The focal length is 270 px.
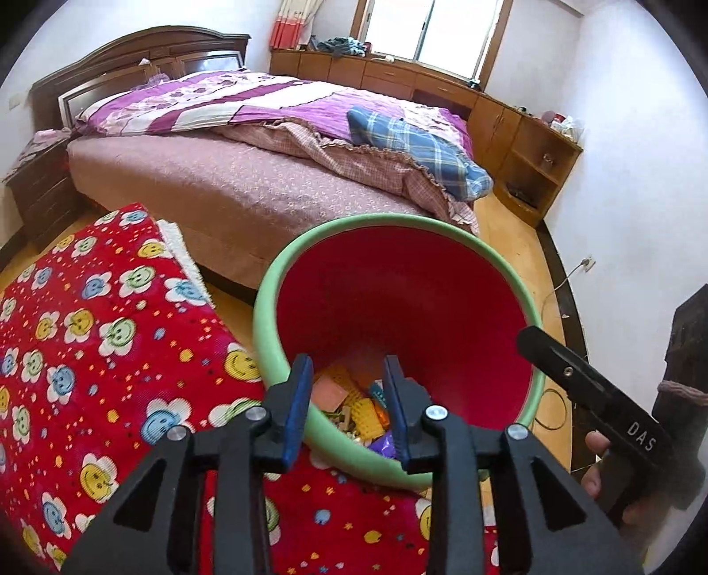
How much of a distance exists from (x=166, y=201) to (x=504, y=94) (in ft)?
10.04

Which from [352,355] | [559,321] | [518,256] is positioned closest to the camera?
[352,355]

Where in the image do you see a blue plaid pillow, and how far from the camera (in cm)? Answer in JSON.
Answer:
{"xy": [421, 146], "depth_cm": 49.5}

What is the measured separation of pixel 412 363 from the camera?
14.91 inches

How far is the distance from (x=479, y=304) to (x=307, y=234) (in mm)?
193

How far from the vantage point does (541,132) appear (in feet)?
4.99

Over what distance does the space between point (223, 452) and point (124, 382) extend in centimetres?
14.1

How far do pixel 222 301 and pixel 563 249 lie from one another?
1833 millimetres

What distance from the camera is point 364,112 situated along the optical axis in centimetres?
54.3

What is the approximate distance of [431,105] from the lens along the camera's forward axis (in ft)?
6.80

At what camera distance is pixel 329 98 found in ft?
3.59

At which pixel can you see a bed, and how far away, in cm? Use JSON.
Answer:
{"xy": [248, 168], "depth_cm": 55.9}

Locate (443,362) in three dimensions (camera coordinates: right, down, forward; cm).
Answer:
(11.8, 8.9, 32.6)

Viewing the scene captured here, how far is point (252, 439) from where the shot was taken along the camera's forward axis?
0.07m

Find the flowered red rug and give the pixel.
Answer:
(89, 345)

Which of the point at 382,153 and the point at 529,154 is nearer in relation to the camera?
the point at 382,153

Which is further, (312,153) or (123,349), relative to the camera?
(312,153)

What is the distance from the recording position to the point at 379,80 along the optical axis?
6.795 ft

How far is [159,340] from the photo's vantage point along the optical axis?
0.508ft

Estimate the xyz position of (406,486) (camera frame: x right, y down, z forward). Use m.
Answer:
(0.030, 0.105, 0.118)
